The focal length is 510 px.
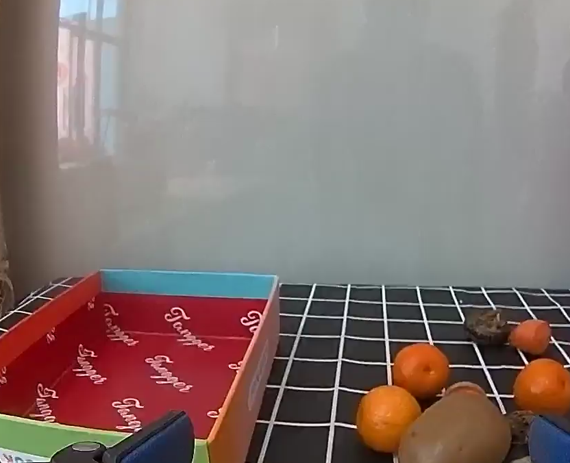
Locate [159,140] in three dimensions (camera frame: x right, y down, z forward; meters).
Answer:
(-0.162, -0.118, 0.635)

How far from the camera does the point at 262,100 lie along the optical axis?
610mm

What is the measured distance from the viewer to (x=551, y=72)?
1.812 ft

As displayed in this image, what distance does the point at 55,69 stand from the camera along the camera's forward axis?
638 mm

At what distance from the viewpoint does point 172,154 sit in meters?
0.64

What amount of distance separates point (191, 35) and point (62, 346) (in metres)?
0.41

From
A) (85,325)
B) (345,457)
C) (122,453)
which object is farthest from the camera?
(85,325)

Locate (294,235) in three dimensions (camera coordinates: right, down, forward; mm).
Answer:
(11, 5, 633)

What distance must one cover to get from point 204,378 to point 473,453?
0.21 m

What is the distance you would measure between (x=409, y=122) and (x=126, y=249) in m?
0.40

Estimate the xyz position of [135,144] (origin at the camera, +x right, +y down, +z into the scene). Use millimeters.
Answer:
(-195, -114, 641)

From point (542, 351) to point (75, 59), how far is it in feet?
2.16

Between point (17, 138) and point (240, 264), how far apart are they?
1.244 ft

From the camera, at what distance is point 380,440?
0.27m

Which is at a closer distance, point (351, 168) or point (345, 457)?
point (345, 457)

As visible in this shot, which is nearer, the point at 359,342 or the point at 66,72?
the point at 359,342

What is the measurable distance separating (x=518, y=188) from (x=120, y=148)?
508 millimetres

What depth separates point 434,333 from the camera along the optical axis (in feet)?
1.48

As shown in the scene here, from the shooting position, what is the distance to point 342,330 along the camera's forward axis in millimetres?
465

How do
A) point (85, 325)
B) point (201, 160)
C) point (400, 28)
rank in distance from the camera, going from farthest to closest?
point (201, 160)
point (400, 28)
point (85, 325)

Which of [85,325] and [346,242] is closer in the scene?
[85,325]

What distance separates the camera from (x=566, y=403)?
0.934 feet

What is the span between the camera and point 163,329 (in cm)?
44.7
